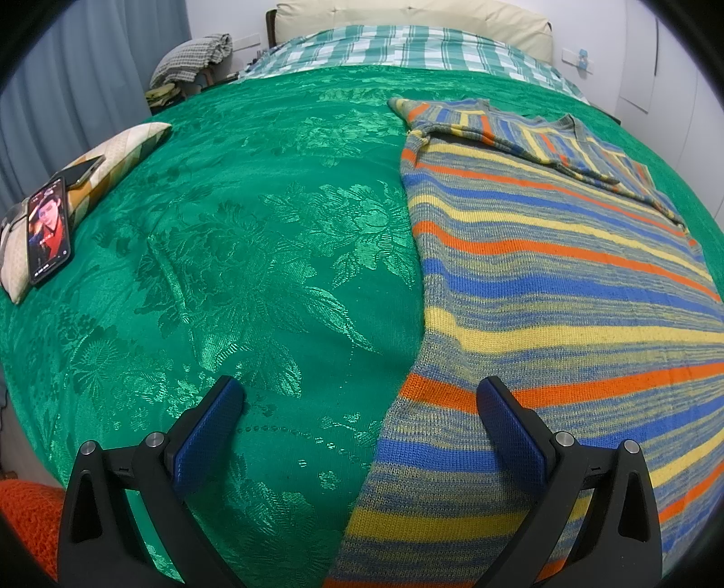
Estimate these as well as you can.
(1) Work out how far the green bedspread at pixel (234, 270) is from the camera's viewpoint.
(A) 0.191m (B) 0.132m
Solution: (B)
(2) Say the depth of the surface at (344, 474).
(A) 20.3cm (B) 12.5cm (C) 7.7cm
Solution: (C)
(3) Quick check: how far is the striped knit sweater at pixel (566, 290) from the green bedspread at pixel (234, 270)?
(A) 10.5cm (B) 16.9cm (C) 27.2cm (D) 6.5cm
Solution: (B)
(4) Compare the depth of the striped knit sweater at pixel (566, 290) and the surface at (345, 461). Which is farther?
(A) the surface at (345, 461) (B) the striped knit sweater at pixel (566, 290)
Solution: (B)
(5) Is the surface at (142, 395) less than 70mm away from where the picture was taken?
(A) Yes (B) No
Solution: (B)
